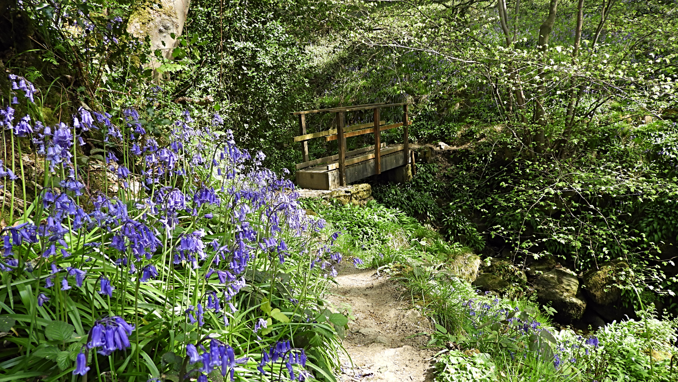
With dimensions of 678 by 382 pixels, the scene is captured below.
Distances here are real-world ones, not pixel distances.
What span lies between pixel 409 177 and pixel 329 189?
9.64ft

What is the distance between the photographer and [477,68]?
788 centimetres

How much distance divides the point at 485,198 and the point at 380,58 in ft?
17.6

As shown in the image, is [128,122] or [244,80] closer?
[128,122]

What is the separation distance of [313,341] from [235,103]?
619 centimetres

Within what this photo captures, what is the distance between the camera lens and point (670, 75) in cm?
736

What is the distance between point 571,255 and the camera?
279 inches

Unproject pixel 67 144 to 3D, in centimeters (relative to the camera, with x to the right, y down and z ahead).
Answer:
(-115, -20, 170)

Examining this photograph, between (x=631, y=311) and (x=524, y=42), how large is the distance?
655cm

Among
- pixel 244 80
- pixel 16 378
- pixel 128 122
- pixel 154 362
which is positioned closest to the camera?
pixel 16 378

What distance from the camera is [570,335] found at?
4.17 metres

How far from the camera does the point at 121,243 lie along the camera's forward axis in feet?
4.42

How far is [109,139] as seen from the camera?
9.59 feet

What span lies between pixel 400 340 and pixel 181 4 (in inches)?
174

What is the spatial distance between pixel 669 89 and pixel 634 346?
3.48m

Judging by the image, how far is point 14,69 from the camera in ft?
9.77

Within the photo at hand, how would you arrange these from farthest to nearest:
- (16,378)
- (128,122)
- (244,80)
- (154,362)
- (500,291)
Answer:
(244,80) → (500,291) → (128,122) → (154,362) → (16,378)

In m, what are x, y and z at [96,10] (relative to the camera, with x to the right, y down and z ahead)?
(-1.75, -1.30, 2.89)

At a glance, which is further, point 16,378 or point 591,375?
point 591,375

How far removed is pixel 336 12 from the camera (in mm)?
10242

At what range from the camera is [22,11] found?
116 inches

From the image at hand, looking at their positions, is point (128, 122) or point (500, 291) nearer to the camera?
point (128, 122)

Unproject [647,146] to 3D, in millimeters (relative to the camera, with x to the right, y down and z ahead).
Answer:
(5492, -785, 7129)
